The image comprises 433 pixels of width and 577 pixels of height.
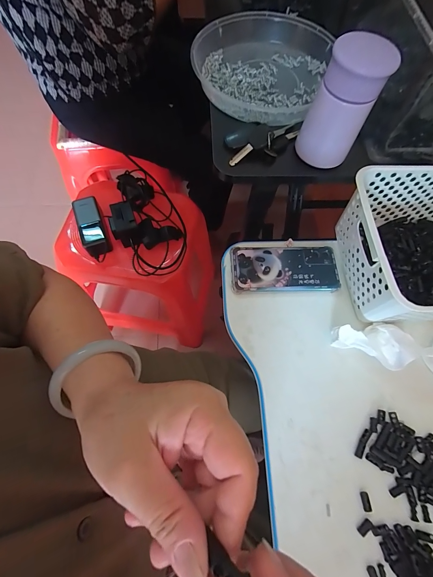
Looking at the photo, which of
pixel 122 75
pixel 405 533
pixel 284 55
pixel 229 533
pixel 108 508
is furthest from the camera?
pixel 122 75

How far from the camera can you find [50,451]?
19.8 centimetres

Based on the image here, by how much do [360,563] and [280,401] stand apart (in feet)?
0.599

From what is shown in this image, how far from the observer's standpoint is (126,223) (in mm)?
600

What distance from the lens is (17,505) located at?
171mm

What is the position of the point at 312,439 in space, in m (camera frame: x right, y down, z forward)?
(0.123, 0.193, 0.351)

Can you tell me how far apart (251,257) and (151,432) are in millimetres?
331

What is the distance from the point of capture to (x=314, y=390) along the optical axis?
0.372 m

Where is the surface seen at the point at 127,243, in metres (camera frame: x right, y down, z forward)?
(-0.210, -0.106, 0.651)

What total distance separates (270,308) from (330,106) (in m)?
0.267

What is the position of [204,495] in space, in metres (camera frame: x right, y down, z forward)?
(-0.006, 0.105, 0.139)

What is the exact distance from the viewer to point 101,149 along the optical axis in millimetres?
788

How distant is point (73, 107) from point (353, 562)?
0.943m

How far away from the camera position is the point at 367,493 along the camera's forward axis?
33.1 centimetres

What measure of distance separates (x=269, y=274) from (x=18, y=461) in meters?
0.349

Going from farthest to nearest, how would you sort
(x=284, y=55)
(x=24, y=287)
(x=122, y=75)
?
(x=122, y=75)
(x=284, y=55)
(x=24, y=287)

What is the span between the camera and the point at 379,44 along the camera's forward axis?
11.67 inches

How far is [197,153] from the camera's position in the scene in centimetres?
76.4

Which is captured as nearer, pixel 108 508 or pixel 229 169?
pixel 108 508

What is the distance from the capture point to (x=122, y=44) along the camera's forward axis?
0.494m

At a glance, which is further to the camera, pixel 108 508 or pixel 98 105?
pixel 98 105

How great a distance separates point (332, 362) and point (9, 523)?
0.365 m

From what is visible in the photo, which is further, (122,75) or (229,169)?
(122,75)
